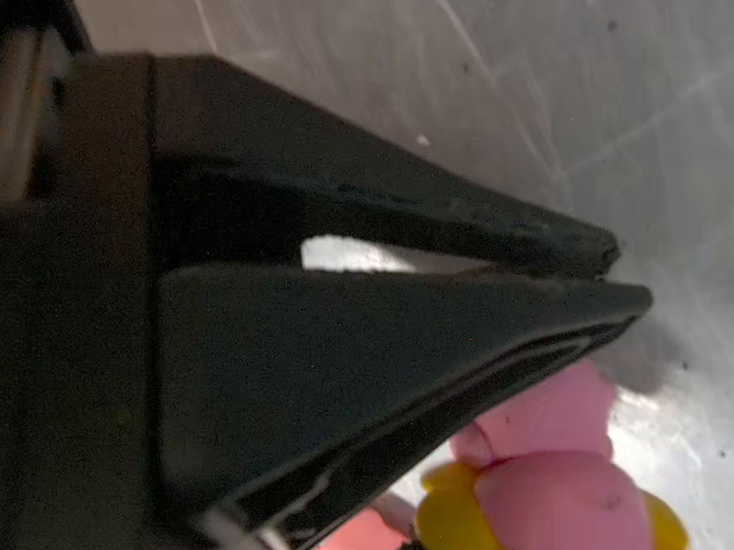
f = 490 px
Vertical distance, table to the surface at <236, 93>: 6.7 centimeters
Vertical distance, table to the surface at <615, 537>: 5.0 centimeters
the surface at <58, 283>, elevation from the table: 9.5 centimeters
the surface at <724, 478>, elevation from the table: 0.0 centimeters
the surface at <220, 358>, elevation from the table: 9.2 centimeters
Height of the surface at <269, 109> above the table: 6.5 centimeters
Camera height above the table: 12.3 centimeters
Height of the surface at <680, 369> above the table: 0.0 centimeters
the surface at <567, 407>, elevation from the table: 3.2 centimeters
